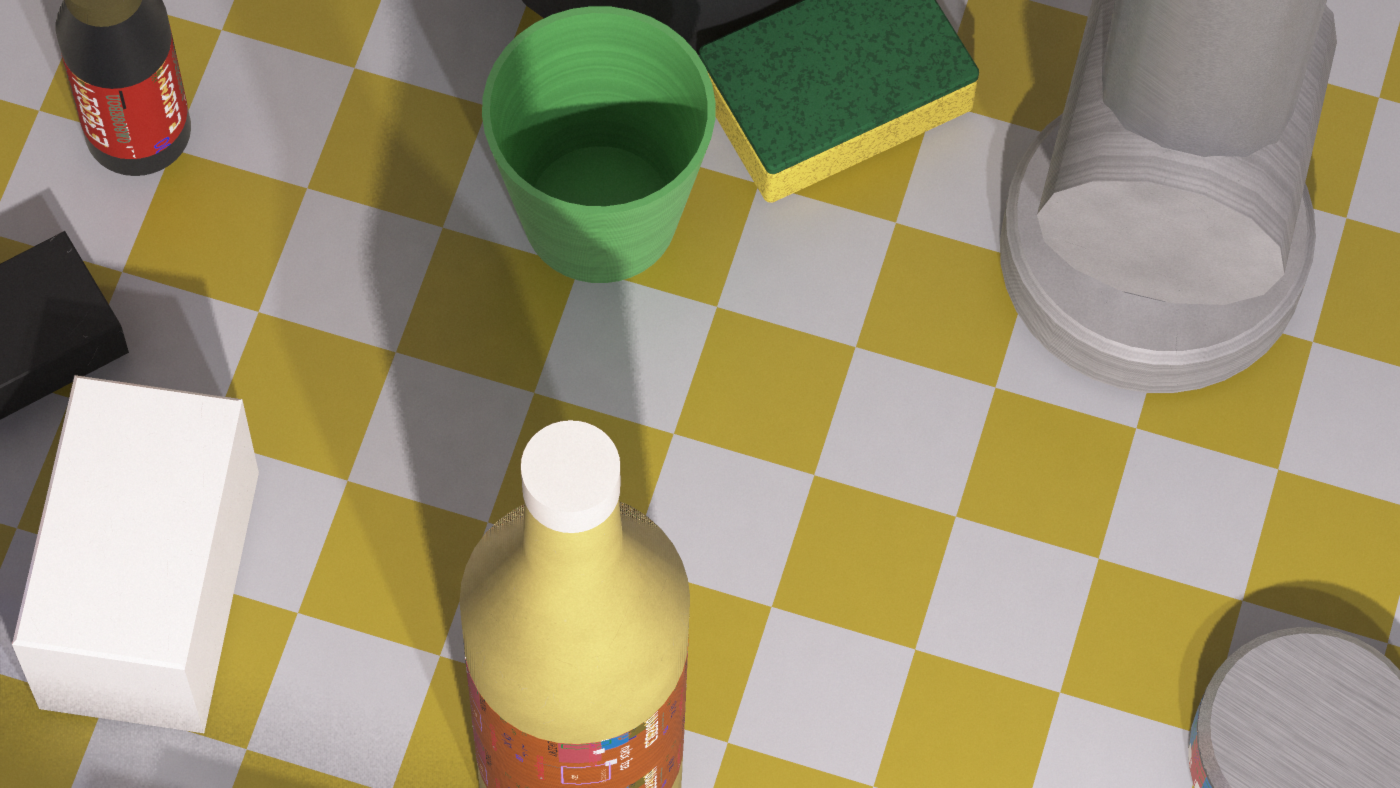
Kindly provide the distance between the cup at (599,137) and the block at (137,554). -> 0.27m.
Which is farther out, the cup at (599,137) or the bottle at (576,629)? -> The cup.
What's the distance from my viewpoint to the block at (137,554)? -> 1.40m.
